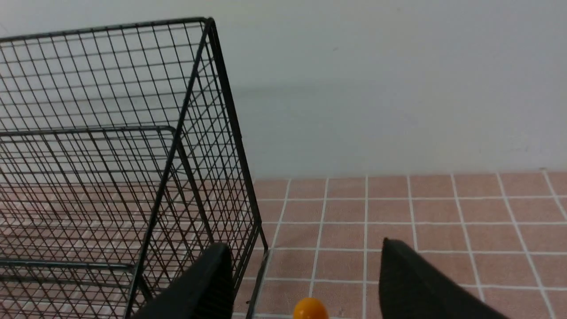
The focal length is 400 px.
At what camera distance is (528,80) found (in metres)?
0.44

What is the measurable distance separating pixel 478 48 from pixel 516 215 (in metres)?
0.19

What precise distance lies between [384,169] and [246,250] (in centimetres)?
21.9

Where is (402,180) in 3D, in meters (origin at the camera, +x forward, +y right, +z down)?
(0.523, 0.144, 0.018)

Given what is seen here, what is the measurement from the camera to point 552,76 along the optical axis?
0.43 meters

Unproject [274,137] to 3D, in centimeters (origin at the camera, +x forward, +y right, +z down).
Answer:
(50.4, -2.2, -3.7)

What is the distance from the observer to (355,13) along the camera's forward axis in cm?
40.5

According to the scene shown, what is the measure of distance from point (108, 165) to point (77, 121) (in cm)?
8.3

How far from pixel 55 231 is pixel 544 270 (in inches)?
22.16

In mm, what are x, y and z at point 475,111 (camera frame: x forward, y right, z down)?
(466, 211, -64)

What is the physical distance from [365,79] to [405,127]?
84 millimetres

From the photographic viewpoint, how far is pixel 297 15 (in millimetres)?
412

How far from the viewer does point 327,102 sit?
466 millimetres

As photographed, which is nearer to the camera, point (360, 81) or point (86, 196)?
point (360, 81)

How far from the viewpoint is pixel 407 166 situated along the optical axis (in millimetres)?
517

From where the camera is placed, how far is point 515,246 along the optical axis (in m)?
0.41

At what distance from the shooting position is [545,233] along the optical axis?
1.367 ft

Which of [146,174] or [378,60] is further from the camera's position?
[146,174]

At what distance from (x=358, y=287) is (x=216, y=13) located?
31.2cm

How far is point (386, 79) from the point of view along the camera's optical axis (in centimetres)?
44.4

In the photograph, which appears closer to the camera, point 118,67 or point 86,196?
point 118,67
